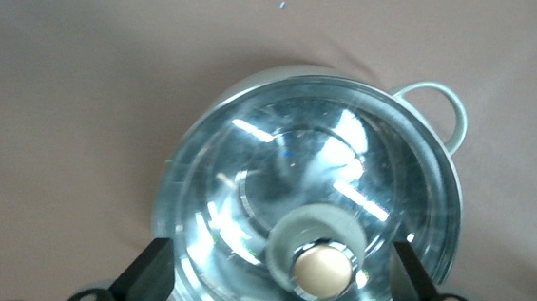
Find the left/right offset of the lid knob relative to the tips of the gripper.
=> 20 millimeters right
Find the gripper-frame vertical offset from the pointing axis to the lid knob.
=> 32 millimeters down
How far must the end effector move forward until its tips are level with the lid knob?
=> 54 millimeters
